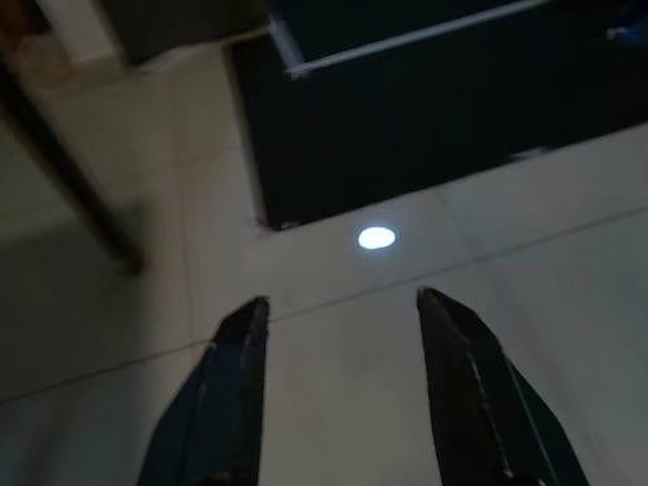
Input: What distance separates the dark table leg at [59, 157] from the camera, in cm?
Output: 84.0
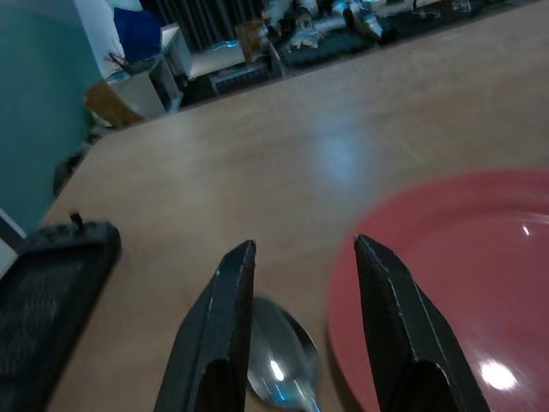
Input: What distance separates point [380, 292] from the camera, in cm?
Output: 8.3
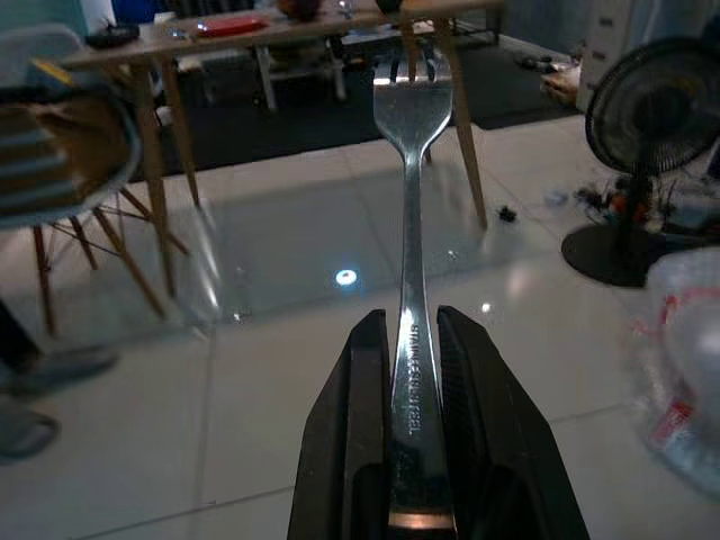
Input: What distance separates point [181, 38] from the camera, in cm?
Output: 111.3
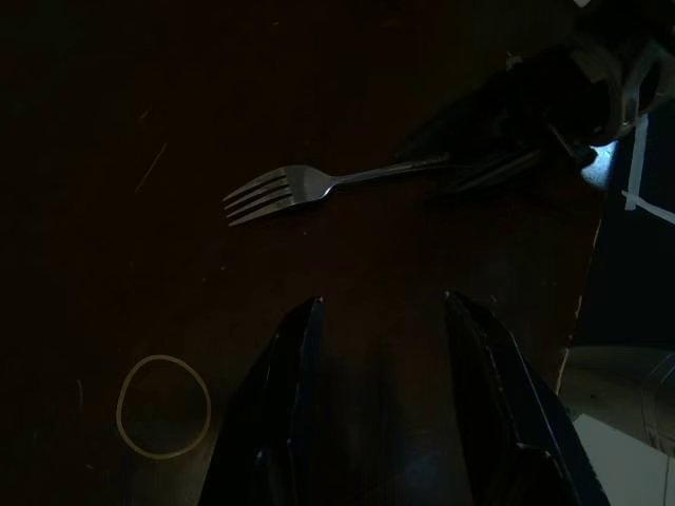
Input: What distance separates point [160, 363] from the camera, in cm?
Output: 21.5
